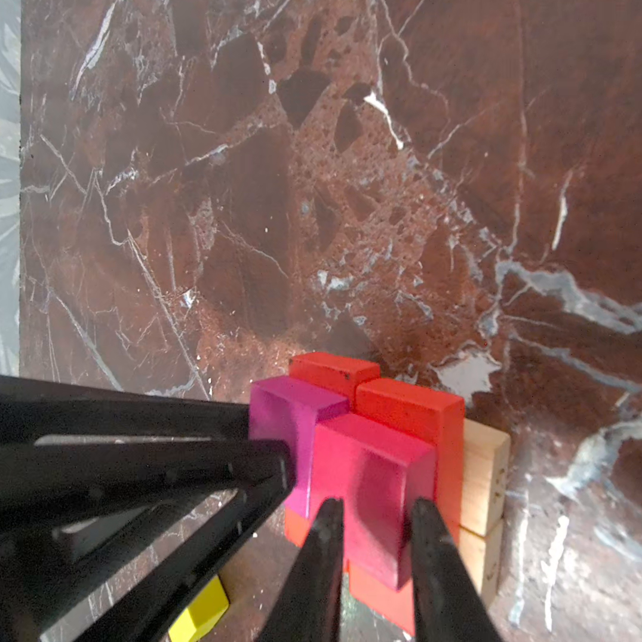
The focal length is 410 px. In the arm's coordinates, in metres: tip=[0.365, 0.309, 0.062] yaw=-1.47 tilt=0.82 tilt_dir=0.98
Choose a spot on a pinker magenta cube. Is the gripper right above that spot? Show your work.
Pinker magenta cube: at (372, 458)
Where the gripper would land: (376, 511)
Gap right in the image: about -0.001 m
Gap up in the image: about 0.011 m
Image right, in the arm's axes = (cos(yaw), sin(yaw)) = (cos(-1.47), sin(-1.47)) = (0.101, -0.995)
Image up, in the arm's axes = (-sin(yaw), cos(yaw)) = (0.995, 0.101)
Move = gap right * image right + gap up * image up = -0.001 * (0.101, -0.995) + 0.011 * (0.995, 0.101) = (0.011, 0.002) m
Target = tip + move = (0.365, 0.309) + (0.011, 0.002) = (0.376, 0.311) m
Distance to move = sqrt(0.011^2 + 0.002^2) = 0.011 m
Lined up (within 0.02 m)? 0.011 < 0.02, so yes
